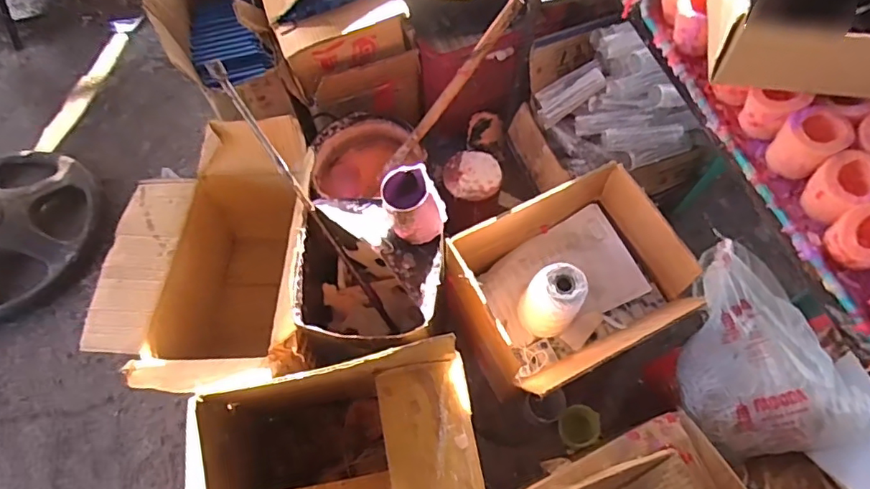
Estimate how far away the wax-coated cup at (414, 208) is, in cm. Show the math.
Opposite edges: (396, 168), (430, 241)
Actual size ≈ 13.0 cm
Size in pixels = √((430 − 396)² + (241 − 168)²) = 81 px
Focal length ≈ 520 px
Distance from the camera = focal length × actual size ÷ size in pixels = 520 × 13.0 ÷ 81 = 83.5 cm
